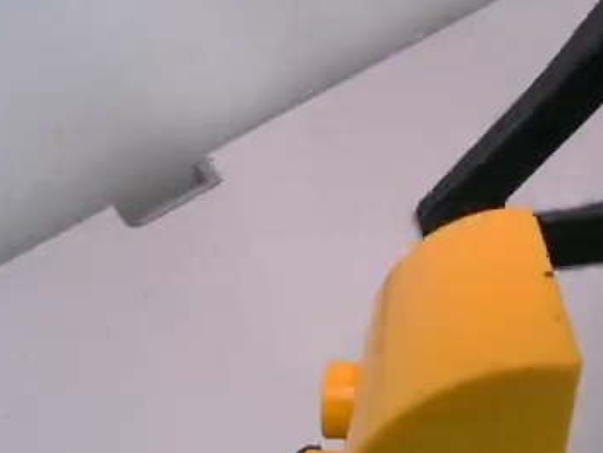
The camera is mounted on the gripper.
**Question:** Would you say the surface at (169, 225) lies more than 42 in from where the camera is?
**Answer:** No.

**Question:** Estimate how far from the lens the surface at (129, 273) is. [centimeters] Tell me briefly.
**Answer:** In this image, the depth of the surface at (129, 273) is roughly 41.5 cm.

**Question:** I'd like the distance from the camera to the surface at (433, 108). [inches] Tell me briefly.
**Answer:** From the lens, the surface at (433, 108) is about 18.3 in away.

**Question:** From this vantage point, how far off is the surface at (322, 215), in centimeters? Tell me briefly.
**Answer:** From the viewpoint of this photo, the surface at (322, 215) is 41.7 cm away.

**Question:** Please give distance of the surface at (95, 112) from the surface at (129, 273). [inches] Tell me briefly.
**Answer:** The distance of the surface at (95, 112) from the surface at (129, 273) is about 4.1 in.

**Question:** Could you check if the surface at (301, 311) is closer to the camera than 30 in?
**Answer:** Yes.

